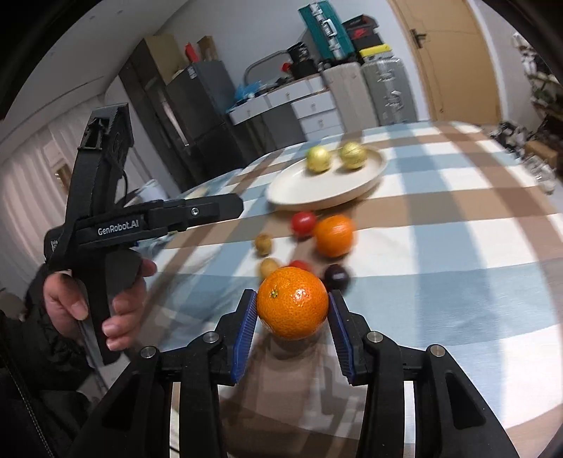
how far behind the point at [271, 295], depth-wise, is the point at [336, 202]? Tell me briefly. Estimated 0.5 ft.
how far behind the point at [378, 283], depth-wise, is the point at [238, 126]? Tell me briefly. Estimated 6.1 ft.
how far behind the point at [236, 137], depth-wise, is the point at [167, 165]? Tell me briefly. Estimated 2.0 ft.
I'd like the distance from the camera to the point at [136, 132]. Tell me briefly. Estimated at 7.5 ft.
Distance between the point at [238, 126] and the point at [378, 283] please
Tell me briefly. That's roughly 7.7 ft.
